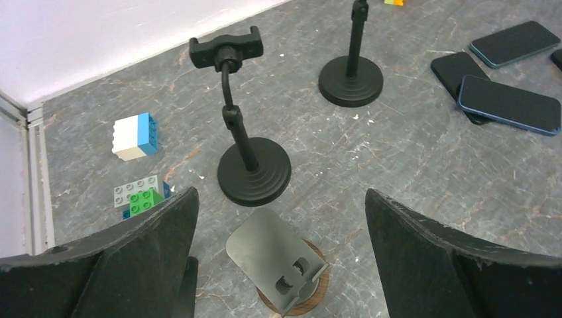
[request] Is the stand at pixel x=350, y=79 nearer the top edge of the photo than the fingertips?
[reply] Yes.
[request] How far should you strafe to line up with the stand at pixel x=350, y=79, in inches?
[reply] Right: 4.6 in.
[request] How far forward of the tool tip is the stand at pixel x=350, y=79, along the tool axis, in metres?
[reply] 0.339 m.
